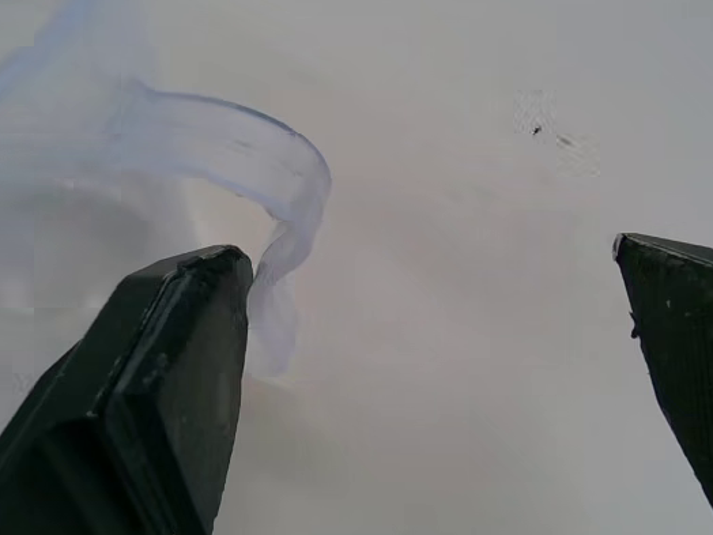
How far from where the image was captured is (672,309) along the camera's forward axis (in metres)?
0.077

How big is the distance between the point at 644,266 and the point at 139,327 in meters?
0.078

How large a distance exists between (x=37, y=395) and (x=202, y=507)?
0.024 m

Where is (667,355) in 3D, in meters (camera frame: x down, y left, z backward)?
(0.013, -0.047, -0.078)

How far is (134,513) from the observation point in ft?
0.202

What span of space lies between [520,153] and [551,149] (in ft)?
0.063

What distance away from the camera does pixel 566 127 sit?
0.266m

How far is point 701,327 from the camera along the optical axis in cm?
7.0

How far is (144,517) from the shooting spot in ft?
0.203

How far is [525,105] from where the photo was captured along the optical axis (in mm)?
270

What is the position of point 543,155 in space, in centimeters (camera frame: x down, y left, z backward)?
(-5.2, -8.7, -24.6)

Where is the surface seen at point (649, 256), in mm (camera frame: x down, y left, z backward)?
(-2, -48, -86)

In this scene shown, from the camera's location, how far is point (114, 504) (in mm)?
61

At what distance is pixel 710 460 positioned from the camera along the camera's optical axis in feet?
0.221

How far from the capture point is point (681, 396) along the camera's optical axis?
0.243ft

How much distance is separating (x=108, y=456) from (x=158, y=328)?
1.5cm
